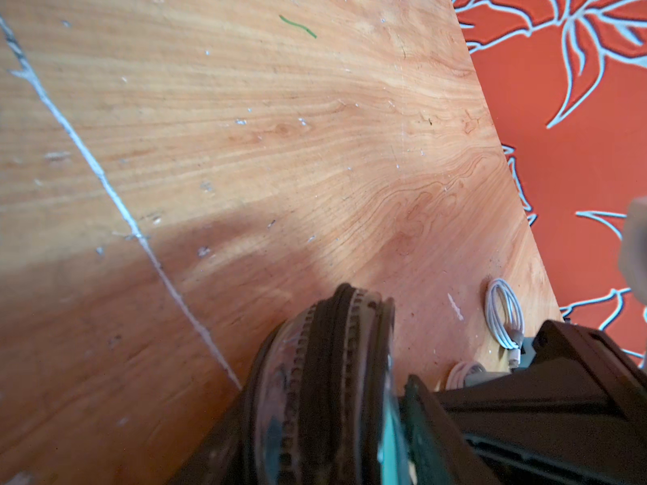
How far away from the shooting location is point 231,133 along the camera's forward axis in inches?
4.39

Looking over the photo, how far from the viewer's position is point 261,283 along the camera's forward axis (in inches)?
4.22

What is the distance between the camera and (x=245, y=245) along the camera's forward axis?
106 millimetres

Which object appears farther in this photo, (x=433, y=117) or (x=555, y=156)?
(x=555, y=156)

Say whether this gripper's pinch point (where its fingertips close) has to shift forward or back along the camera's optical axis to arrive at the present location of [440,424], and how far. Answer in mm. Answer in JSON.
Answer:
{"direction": "back", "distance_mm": 29}

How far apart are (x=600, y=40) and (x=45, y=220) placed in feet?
2.22

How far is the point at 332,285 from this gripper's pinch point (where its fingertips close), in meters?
0.04

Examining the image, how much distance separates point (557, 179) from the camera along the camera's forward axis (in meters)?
0.49

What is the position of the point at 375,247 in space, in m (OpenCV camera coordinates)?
(0.031, 0.003, 0.159)

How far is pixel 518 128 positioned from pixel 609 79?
0.437ft

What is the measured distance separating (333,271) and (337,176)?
0.05 meters

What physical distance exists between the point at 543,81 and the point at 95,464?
0.68 metres

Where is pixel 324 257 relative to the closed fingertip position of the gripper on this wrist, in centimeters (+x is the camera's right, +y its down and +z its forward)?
(-0.3, -4.1, 3.5)

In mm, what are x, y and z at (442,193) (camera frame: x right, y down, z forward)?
(109, -42, 243)

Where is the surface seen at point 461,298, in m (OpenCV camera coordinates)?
(0.115, 0.043, 0.222)

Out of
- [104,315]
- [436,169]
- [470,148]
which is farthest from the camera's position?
[470,148]

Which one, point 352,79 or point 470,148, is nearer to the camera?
point 352,79

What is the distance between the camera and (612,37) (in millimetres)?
394

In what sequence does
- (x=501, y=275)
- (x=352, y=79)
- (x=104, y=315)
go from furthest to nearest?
(x=501, y=275) → (x=352, y=79) → (x=104, y=315)

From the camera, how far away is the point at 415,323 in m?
0.17

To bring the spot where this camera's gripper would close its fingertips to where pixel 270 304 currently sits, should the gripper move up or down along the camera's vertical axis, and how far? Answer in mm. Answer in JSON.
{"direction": "up", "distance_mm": 25}

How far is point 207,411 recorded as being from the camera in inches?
3.40

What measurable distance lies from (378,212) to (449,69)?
0.962 feet

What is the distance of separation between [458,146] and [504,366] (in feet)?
0.71

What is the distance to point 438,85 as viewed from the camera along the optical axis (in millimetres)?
299

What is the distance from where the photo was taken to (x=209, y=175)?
4.03 inches

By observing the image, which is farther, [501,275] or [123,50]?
[501,275]
